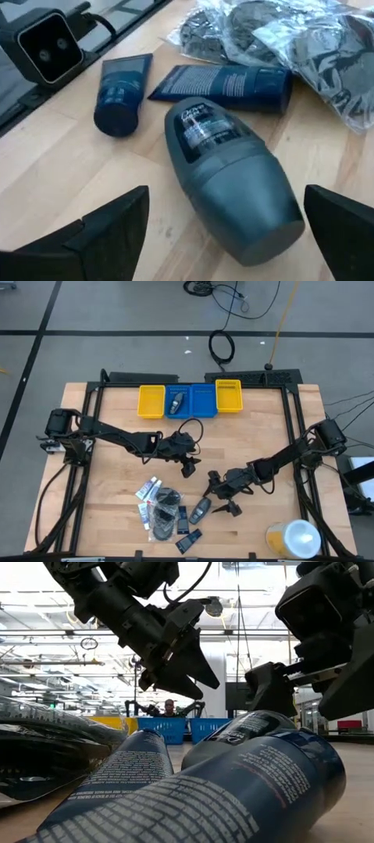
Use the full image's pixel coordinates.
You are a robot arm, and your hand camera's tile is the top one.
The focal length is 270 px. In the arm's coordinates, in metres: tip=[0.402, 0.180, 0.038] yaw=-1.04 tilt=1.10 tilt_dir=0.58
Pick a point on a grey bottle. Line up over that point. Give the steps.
Grey bottle: at (223, 178)
Going straight down, the gripper lands at: (226, 195)
Error right in the image ≈ -0.001 m
Error up in the image ≈ 0.005 m
Image right, in the arm's axes = (cos(yaw), sin(yaw)) = (cos(-1.04), sin(-1.04)) = (0.506, -0.862)
Image up, in the arm's axes = (-sin(yaw), cos(yaw)) = (0.862, 0.506)
Move = error right × image right + error up × image up = -0.001 × (0.506, -0.862) + 0.005 × (0.862, 0.506) = (0.004, 0.003) m
Goal = tip + move = (0.402, 0.180) + (0.004, 0.003) = (0.406, 0.183) m
Distance to move = √(0.004² + 0.003²) = 0.005 m
Lined up before the move (within 0.02 m)? 0.005 < 0.02, so yes
